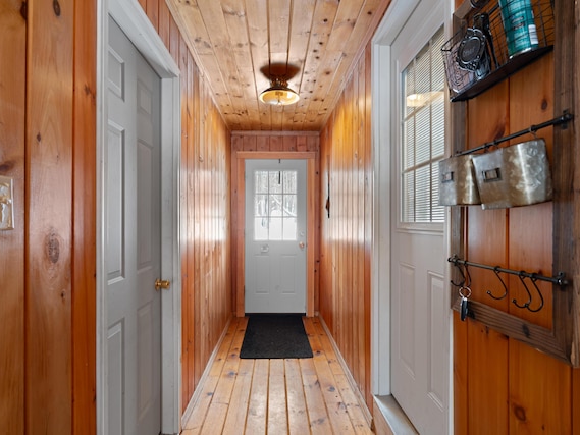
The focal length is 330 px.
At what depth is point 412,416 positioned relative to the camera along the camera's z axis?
1644mm

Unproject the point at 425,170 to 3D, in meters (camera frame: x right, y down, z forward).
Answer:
(0.63, -0.22, 1.57)

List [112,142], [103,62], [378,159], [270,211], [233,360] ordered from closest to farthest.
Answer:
[103,62] < [112,142] < [378,159] < [233,360] < [270,211]

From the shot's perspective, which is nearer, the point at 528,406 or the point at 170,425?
the point at 528,406

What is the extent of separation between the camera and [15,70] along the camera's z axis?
2.29ft

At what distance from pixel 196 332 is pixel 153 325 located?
1.92 feet

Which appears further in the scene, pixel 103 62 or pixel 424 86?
pixel 424 86

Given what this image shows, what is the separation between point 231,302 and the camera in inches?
166

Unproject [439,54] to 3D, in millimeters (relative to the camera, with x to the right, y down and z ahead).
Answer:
(628, -685, 1409)

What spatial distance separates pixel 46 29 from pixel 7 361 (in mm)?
779

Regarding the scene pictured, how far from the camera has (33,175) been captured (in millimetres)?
748

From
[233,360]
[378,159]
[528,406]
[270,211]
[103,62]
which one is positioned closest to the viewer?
[528,406]

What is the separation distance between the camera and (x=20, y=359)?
0.71m

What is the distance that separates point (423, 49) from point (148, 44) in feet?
4.20

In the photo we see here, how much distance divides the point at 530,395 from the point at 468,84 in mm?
829

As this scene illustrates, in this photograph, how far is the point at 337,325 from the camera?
9.94ft

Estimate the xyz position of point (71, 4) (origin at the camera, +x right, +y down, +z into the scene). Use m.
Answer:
(-0.61, -0.59, 0.89)

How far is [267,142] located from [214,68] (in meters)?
1.78

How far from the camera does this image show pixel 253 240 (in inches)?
168

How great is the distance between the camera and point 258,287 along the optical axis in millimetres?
4276

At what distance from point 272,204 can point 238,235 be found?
0.61 metres

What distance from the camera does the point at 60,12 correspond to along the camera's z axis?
0.85m

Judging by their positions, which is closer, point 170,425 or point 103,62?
point 103,62
